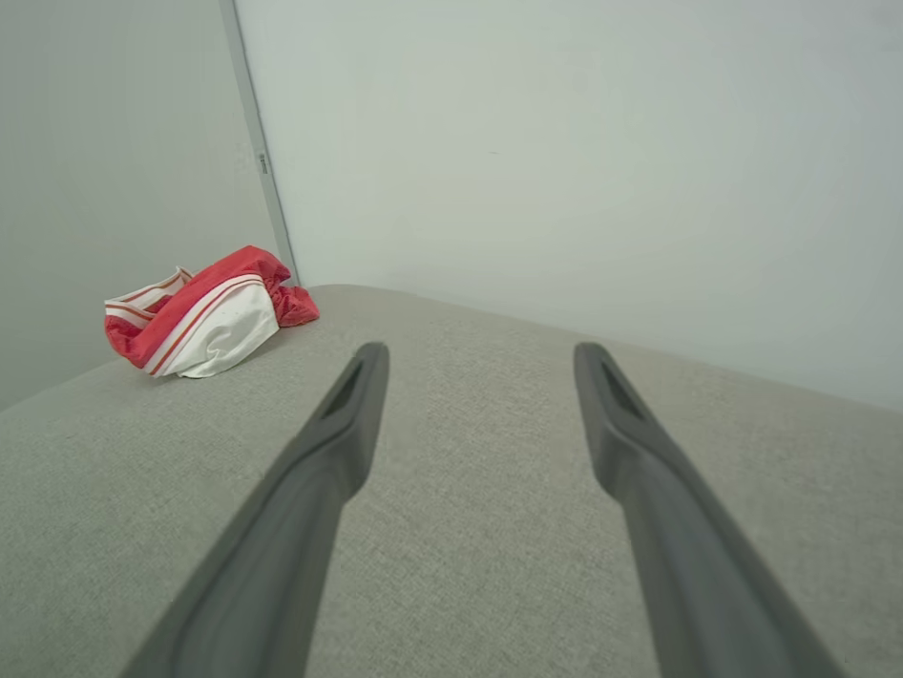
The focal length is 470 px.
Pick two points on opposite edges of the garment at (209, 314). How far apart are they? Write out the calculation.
Actual size ≈ 19.8 cm
Edges: (123, 355), (289, 277)
Size in pixels = √((289 − 123)² + (355 − 277)²) = 183 px
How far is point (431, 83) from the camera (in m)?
0.697
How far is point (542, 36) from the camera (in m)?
0.579
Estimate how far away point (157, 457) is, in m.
0.334
